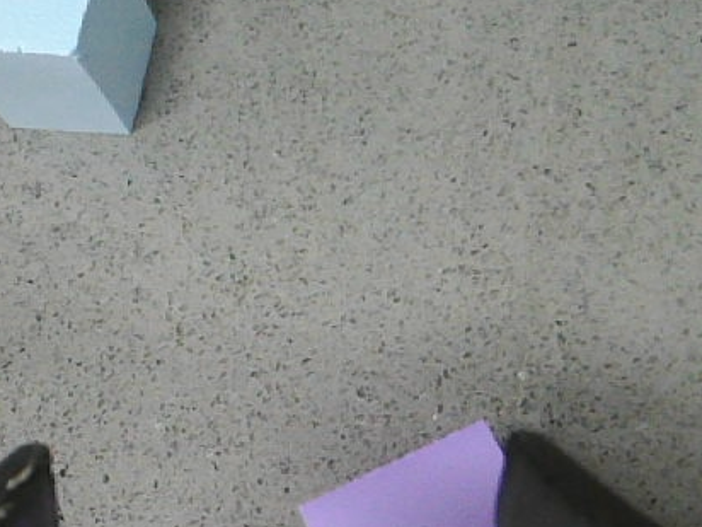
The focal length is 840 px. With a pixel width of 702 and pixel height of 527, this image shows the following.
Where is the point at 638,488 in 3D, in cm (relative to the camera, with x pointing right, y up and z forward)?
(9.7, -7.7, 29.7)

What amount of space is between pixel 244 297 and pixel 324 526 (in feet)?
0.39

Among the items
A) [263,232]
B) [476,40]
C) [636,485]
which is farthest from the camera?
[476,40]

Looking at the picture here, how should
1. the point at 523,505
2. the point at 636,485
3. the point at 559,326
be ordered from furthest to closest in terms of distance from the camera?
the point at 559,326
the point at 636,485
the point at 523,505

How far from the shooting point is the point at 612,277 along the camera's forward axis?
0.33m

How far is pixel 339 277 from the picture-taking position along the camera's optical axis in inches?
13.27

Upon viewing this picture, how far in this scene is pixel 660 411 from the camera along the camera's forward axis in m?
0.31

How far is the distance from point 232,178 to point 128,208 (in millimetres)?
47

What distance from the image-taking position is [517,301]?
12.86 inches

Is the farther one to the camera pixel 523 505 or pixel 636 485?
pixel 636 485

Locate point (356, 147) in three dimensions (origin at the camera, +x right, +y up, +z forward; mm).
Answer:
(2, 49, 358)

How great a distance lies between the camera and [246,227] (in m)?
0.35

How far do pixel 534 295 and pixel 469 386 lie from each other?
0.04 meters

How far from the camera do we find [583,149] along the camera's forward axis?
0.35 m

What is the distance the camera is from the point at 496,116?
35.7 cm

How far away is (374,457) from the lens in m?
0.31

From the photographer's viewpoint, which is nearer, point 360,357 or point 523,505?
point 523,505

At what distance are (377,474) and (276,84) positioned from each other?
0.20m

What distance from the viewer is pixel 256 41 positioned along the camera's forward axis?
38.4 centimetres

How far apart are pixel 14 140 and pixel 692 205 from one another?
289 mm

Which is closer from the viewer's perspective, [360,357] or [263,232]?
[360,357]

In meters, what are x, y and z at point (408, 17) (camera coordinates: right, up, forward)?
(0.025, 0.109, 0.380)

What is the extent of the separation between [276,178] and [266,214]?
0.02m
